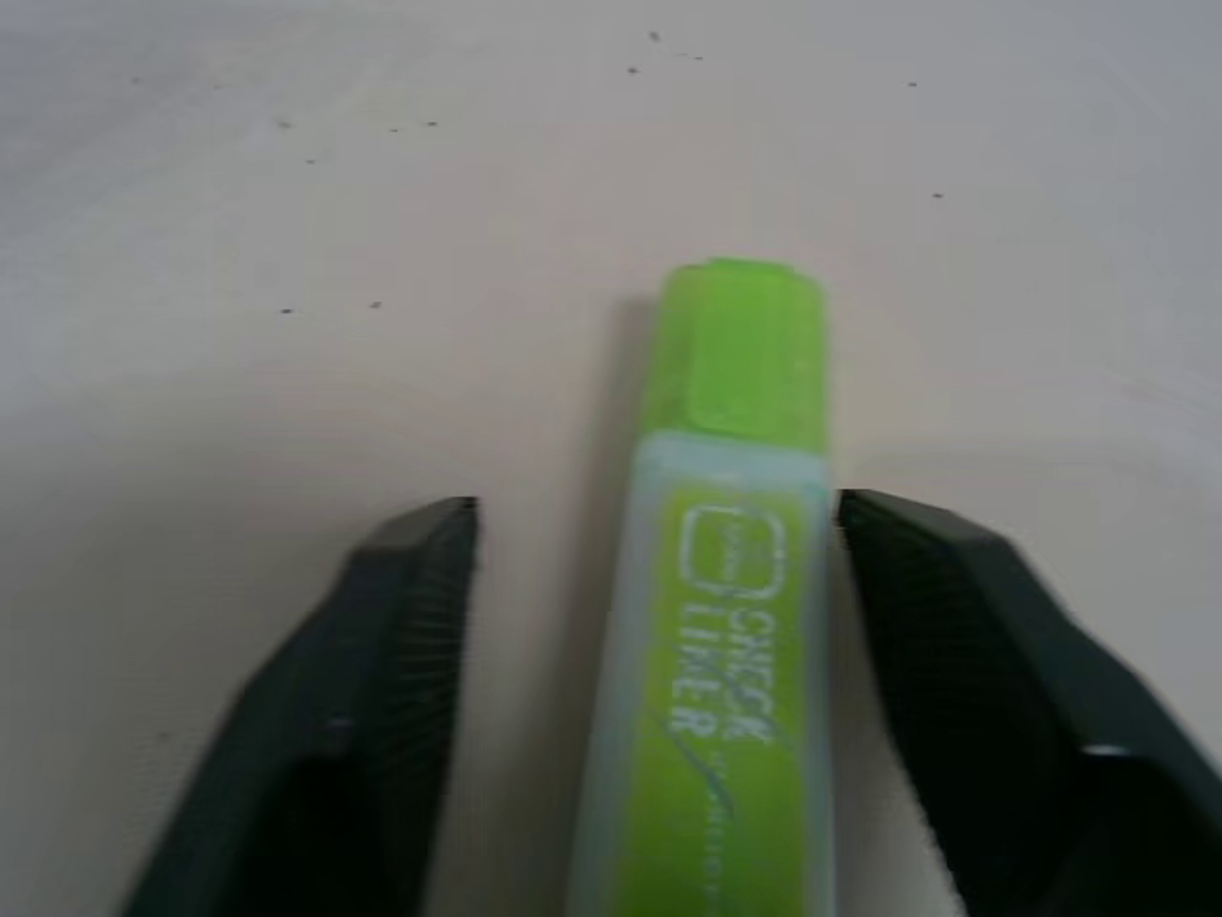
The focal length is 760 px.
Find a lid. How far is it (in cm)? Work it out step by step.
Pixel: (739, 348)
Endpoints: (655, 340), (825, 362)
Apparent span = √((825 − 655)² + (362 − 340)²) = 171 px
Real span ≈ 2.6 cm
Distance from the camera = focal length × real span ÷ apparent span = 760 × 2.6 ÷ 171 = 11.6 cm
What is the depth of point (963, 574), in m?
0.073
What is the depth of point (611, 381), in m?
0.133
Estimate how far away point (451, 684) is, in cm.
8.5
